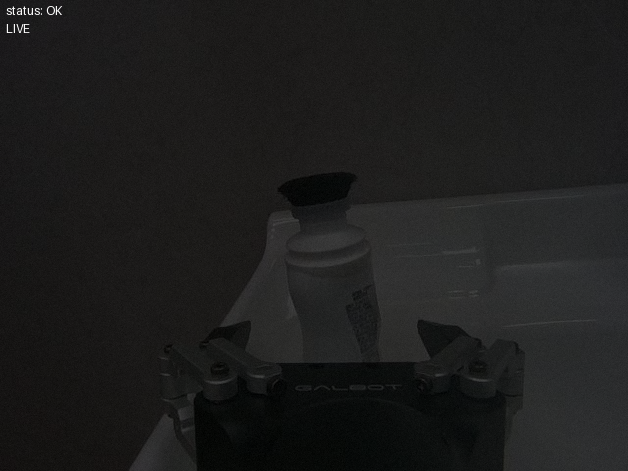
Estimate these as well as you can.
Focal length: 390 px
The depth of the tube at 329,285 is 16.9 cm.
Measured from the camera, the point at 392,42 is 34.5 cm away.
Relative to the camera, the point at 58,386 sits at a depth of 55.4 cm.
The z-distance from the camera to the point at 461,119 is 35.9 cm.
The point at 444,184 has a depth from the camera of 38.2 cm.
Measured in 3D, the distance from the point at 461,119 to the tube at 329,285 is 26.6 cm.
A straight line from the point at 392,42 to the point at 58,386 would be 62.9 cm long.
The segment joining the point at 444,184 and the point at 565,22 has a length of 16.5 cm.
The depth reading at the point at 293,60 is 36.1 cm.
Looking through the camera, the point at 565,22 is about 32.2 cm away.
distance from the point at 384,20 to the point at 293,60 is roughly 8.8 cm
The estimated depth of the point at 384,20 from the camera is 34.0 cm.
